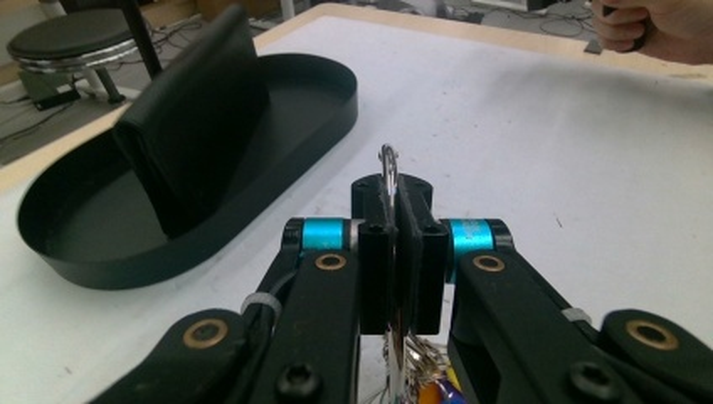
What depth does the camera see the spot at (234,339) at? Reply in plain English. 5.6cm or so.
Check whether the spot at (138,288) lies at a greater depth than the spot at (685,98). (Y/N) N
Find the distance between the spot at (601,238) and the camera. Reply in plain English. Roughly 24.1cm from the viewpoint.
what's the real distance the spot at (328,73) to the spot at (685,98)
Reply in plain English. About 35.9cm, straight-line.
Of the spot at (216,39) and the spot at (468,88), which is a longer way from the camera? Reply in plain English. The spot at (468,88) is the more distant one.
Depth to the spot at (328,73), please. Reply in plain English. Its depth is about 39.0cm.
